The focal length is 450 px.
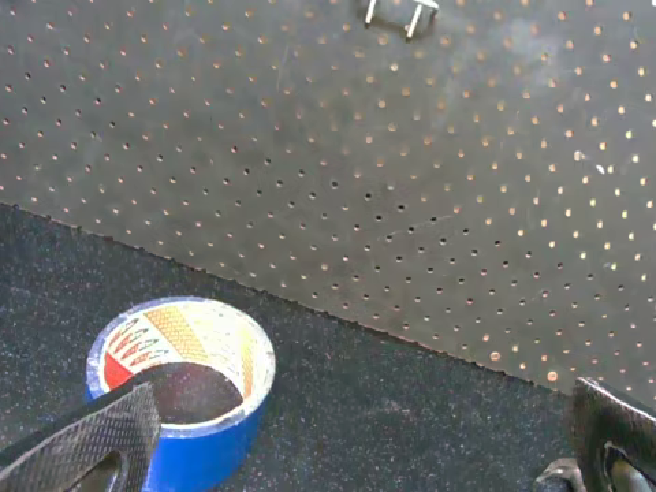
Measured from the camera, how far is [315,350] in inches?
12.91

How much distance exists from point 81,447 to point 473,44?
29.4cm

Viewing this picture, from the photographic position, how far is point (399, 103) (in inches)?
11.88

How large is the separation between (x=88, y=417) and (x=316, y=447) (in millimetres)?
205

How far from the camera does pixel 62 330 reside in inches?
11.24

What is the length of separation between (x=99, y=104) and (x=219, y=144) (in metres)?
0.092

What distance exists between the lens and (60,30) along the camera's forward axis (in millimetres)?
327

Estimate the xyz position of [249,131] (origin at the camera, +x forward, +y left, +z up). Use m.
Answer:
(0.330, 0.056, 0.082)

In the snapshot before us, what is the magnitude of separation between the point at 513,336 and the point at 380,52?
23.6cm

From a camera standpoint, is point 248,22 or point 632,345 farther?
point 632,345

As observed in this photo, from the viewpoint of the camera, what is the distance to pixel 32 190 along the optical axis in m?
0.374

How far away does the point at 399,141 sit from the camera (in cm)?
31.0

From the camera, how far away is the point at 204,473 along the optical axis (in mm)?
216

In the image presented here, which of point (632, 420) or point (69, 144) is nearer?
point (632, 420)

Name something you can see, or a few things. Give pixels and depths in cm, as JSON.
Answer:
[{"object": "blue tape roll", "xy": [182, 372], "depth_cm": 28.1}]

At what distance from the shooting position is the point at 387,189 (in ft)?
1.063

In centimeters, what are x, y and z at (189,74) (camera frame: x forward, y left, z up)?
(32.3, 9.6, 12.0)

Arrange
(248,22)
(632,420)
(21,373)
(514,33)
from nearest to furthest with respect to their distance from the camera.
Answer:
(632,420) < (21,373) < (514,33) < (248,22)
